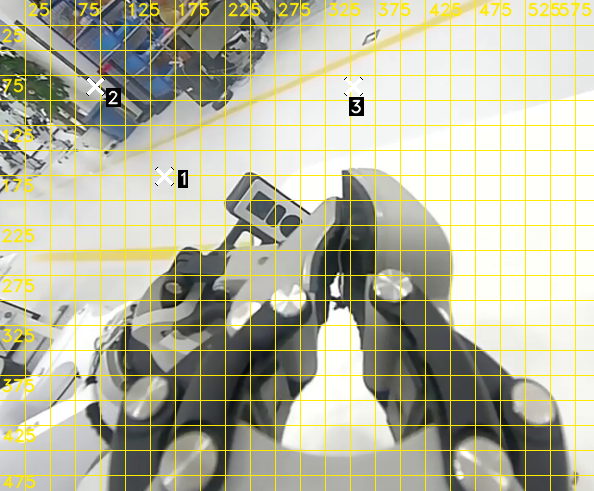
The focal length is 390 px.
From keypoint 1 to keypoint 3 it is 6.6 ft.
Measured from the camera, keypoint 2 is 16.0 ft away.
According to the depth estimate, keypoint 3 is 7.3 ft from the camera.
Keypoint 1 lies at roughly 11.6 ft from the camera.
